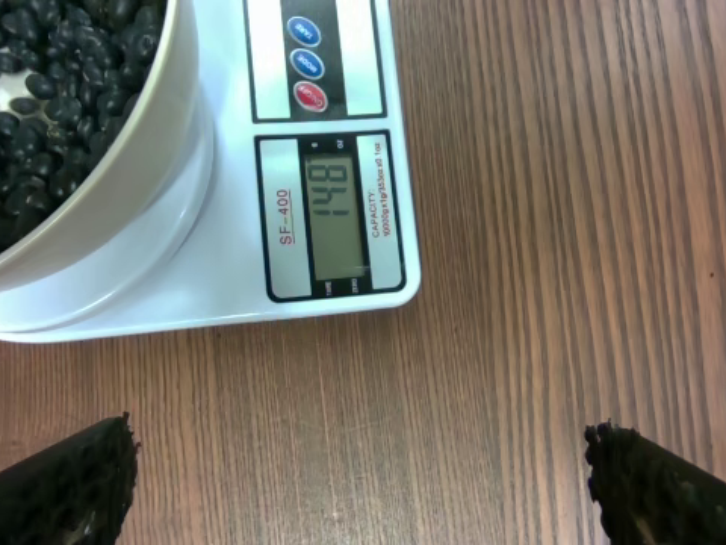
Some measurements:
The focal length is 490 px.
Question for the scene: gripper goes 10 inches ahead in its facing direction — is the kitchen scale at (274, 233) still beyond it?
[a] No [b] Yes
a
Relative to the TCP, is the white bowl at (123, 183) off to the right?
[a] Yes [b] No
b
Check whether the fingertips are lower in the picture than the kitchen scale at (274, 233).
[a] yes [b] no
a
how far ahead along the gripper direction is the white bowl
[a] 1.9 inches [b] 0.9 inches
a
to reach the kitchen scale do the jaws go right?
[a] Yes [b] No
b
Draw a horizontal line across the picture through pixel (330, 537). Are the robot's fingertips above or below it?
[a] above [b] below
a
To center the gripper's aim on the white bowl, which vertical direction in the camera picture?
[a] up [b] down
a
